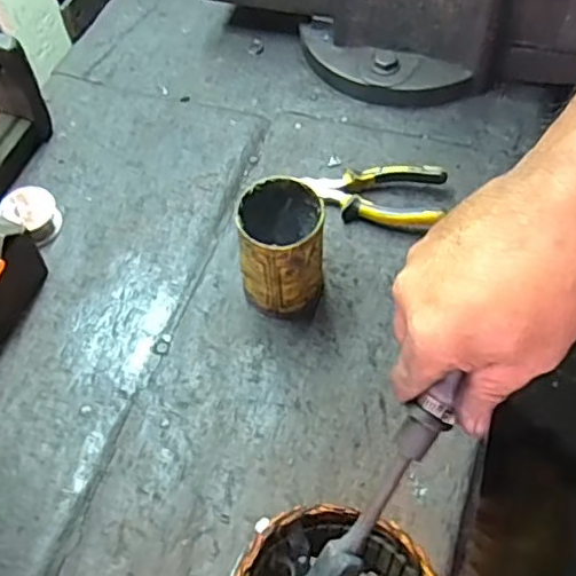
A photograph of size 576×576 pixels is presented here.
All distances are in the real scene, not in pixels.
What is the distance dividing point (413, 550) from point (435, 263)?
8.07 inches

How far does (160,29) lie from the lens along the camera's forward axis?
0.891 meters

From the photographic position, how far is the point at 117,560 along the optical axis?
53.5 cm

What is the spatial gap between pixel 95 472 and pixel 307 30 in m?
0.553

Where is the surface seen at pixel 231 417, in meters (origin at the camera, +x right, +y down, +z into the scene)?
(-0.048, 0.109, 0.592)

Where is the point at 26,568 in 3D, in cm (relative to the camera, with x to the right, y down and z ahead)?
(-19.7, 21.0, 52.8)

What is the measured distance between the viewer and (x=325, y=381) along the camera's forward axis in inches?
23.92

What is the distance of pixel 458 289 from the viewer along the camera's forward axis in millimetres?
323

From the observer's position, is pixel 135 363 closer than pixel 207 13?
Yes

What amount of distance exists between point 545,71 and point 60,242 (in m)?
0.561

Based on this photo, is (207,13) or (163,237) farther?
(207,13)

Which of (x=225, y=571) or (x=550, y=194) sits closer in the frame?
(x=550, y=194)

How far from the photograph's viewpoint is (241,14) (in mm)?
863

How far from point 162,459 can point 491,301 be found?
0.353m

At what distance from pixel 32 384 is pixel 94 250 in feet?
0.486

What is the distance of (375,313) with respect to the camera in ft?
2.111

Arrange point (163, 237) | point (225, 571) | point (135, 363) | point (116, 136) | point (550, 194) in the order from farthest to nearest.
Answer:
point (116, 136), point (163, 237), point (135, 363), point (225, 571), point (550, 194)

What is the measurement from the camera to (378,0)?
721 mm

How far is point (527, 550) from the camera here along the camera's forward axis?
4.219ft

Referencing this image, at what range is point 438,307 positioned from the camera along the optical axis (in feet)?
1.073

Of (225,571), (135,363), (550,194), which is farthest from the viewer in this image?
(135,363)

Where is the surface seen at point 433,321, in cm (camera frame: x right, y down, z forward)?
(6.9, 1.5, 32.5)

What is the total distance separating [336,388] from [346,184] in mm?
216
